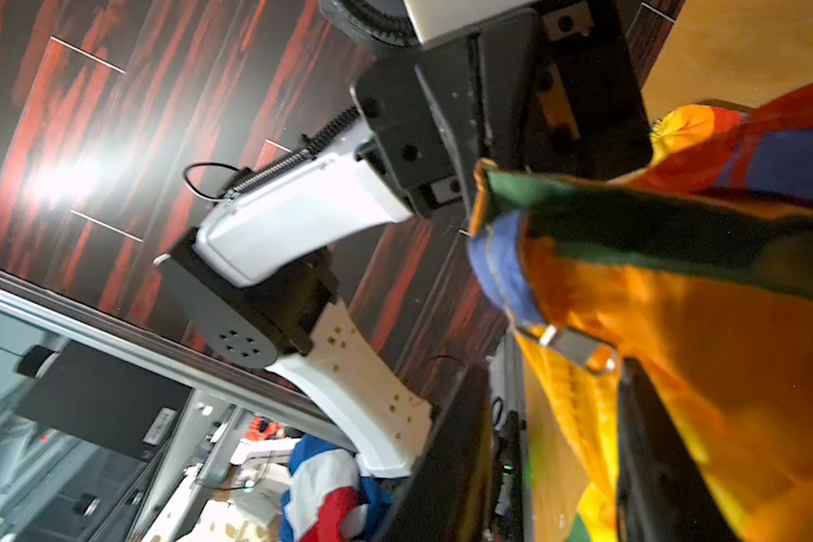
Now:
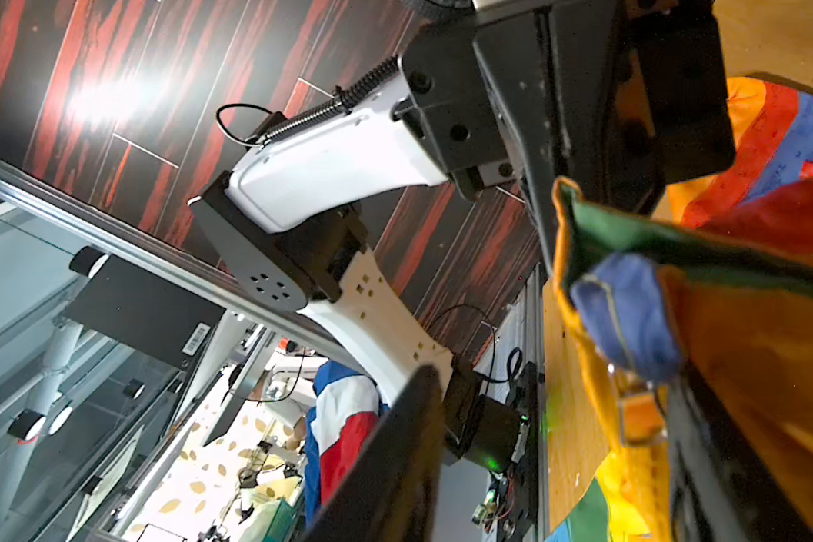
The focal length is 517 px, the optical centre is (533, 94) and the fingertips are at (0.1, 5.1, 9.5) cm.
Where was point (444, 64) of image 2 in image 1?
[391, 88]
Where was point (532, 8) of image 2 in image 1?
[465, 35]
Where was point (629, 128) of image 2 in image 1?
[556, 132]
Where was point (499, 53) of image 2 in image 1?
[436, 72]
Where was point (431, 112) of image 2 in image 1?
[384, 136]
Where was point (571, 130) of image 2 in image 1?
[492, 123]
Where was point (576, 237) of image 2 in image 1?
[492, 199]
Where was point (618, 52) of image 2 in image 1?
[536, 64]
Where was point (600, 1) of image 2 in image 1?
[520, 23]
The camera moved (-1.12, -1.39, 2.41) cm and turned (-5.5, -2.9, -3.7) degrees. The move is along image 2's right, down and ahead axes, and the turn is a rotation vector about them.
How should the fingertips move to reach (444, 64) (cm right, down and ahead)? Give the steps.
Same point in image 1: (391, 88)
Lens distortion: small
Corrected for the turn = (391, 88) rotated by (5.5, 2.9, 3.7) degrees = (420, 30)
Disparity in y = 30 - 64 = -34 px
Pixels from centre = 30 - 94 = -64 px
Depth = (focal length * move down - pixels from centre * move ahead) / disparity = (517 * (-1.39) - (-64) * 2.41) / (-34) = (-718.63 - (-154.24)) / (-34) = -564.39 / (-34) = 16.6 cm
Right of the camera = (x - centre x) * depth / focal length = (444 - 533) * 16.6 / 517 = -2.9 cm
Down from the camera = (y - centre y) * depth / focal length = (64 - 94) * 16.6 / 517 = -1.0 cm
From the fingertips = (right, down, depth) - fingertips = (-2.9, -1.0, 16.6) - (0.1, 5.1, 9.5) = (-3.0, -6.1, 7.1) cm
Between the fingers? no
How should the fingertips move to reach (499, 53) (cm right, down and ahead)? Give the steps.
Same point in image 1: (436, 72)
Lens distortion: small
Corrected for the turn = (436, 72) rotated by (5.5, 2.9, 3.7) degrees = (465, 17)
Disparity in y = 17 - 53 = -36 px
Pixels from centre = 17 - 94 = -77 px
Depth = (focal length * move down - pixels from centre * move ahead) / disparity = (517 * (-1.39) - (-77) * 2.41) / (-36) = (-718.63 - (-185.57)) / (-36) = -533.06 / (-36) = 14.8 cm
Right of the camera = (x - centre x) * depth / focal length = (499 - 533) * 14.8 / 517 = -1.0 cm
Down from the camera = (y - centre y) * depth / focal length = (53 - 94) * 14.8 / 517 = -1.2 cm
From the fingertips = (right, down, depth) - fingertips = (-1.0, -1.2, 14.8) - (0.1, 5.1, 9.5) = (-1.1, -6.3, 5.3) cm
Between the fingers? no
